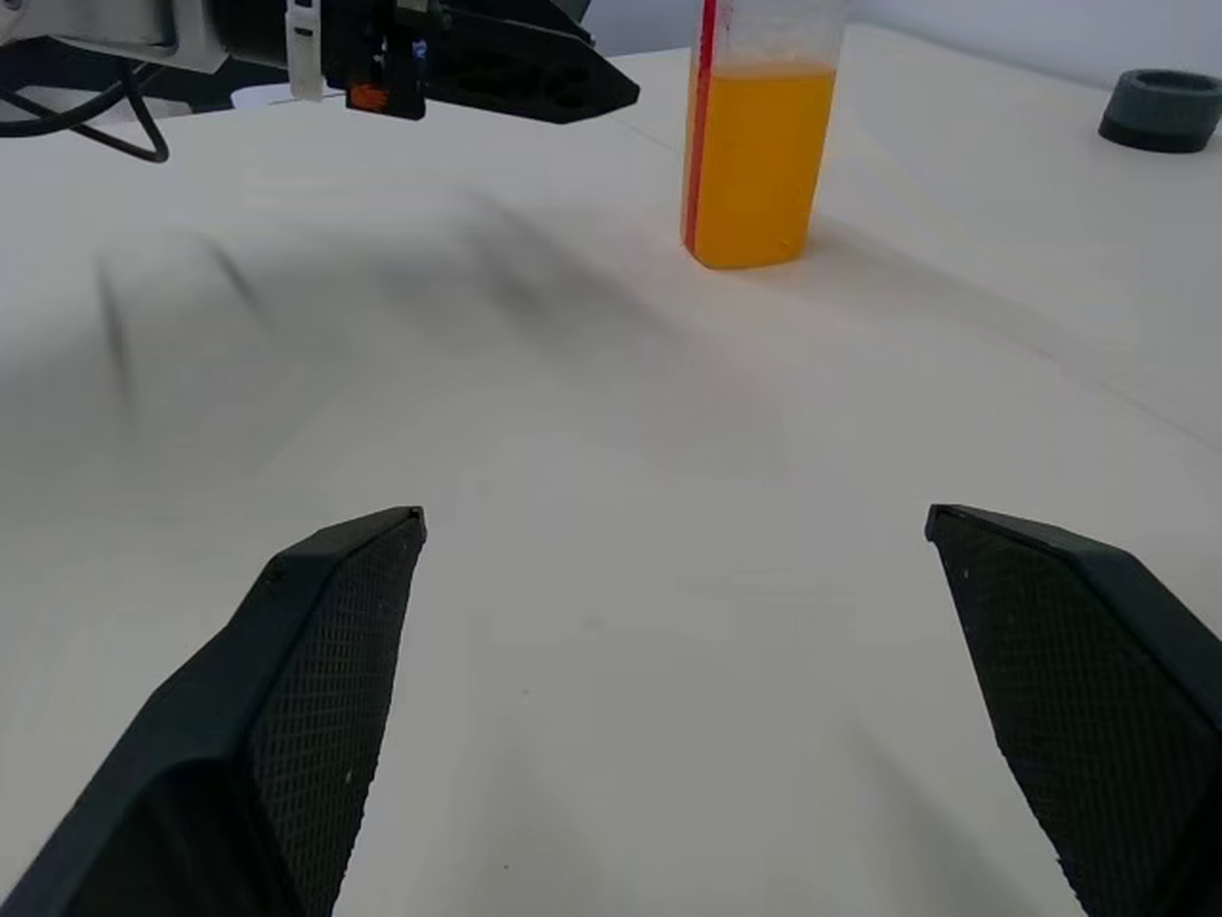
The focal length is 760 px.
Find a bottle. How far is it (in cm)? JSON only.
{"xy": [760, 127], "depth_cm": 31.5}
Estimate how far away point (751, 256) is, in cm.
34.8
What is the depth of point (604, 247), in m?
0.369
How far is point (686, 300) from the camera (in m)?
0.329
